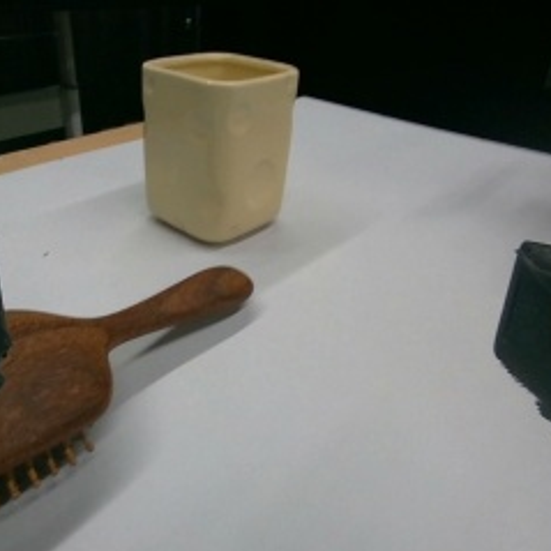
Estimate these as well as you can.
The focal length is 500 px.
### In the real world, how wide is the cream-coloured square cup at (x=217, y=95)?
9.9 cm

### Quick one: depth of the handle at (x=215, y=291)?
26.6 cm

